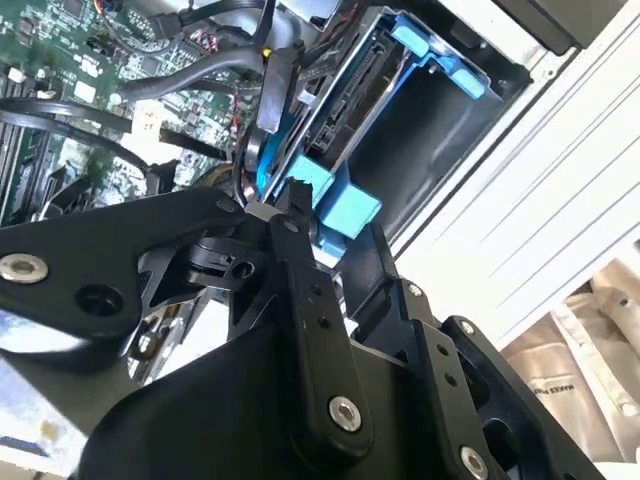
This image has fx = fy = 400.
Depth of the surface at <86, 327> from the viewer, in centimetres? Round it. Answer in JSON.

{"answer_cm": 6}

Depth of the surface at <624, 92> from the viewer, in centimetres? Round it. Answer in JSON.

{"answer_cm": 32}

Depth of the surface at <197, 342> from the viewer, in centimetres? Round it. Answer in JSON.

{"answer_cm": 24}

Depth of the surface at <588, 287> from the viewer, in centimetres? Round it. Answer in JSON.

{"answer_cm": 72}

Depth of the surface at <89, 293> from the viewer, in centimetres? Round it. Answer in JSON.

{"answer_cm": 7}

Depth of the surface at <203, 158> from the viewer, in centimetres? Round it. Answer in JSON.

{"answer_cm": 33}

